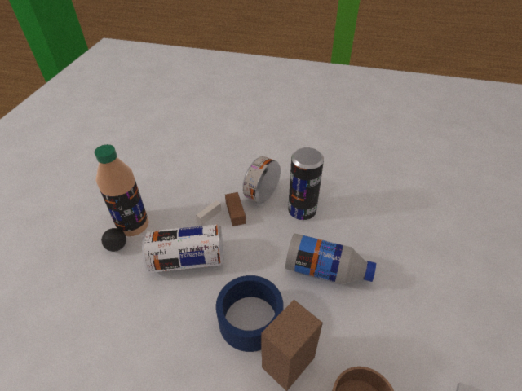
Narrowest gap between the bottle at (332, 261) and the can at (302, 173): 6.1 centimetres
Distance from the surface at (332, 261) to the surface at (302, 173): 14.8 centimetres
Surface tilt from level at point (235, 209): 1°
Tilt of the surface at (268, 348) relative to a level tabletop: 90°
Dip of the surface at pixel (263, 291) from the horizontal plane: 90°
